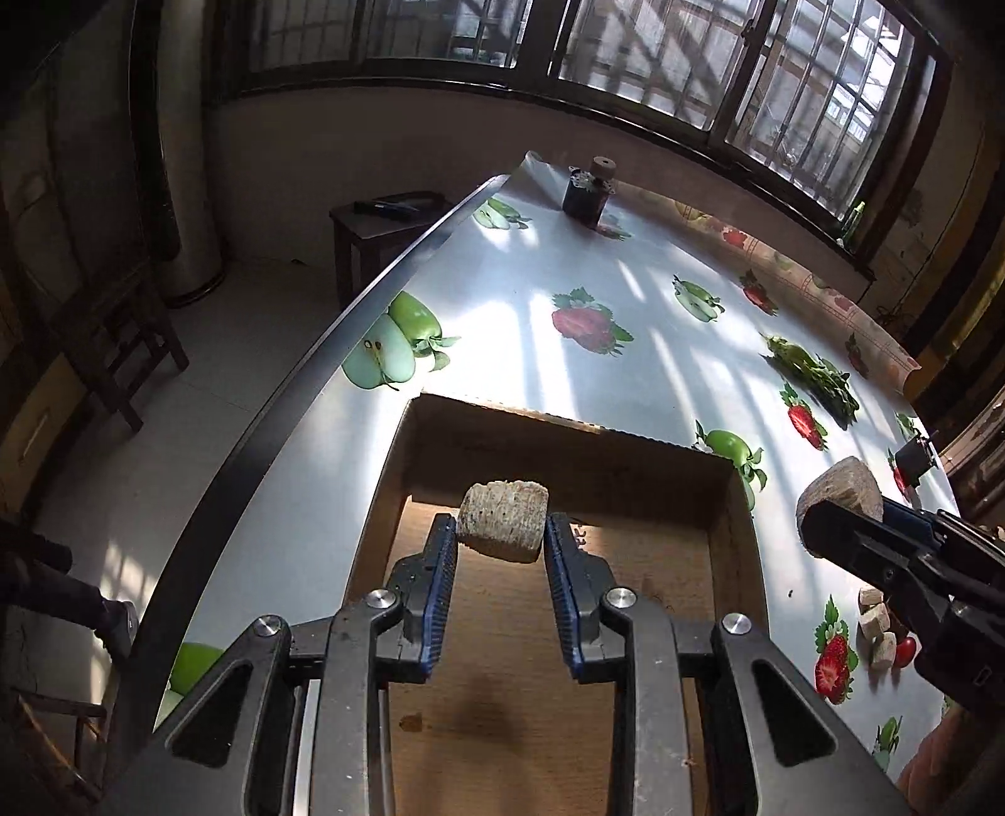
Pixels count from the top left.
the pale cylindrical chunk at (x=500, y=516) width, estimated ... 26 mm
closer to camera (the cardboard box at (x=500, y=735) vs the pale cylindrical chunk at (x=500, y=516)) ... the pale cylindrical chunk
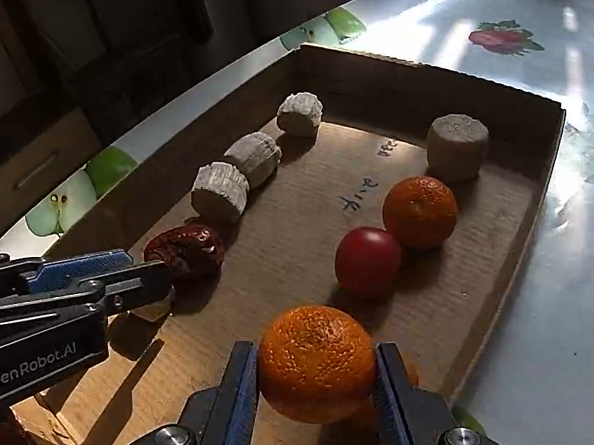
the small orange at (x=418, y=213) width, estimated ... 35 mm
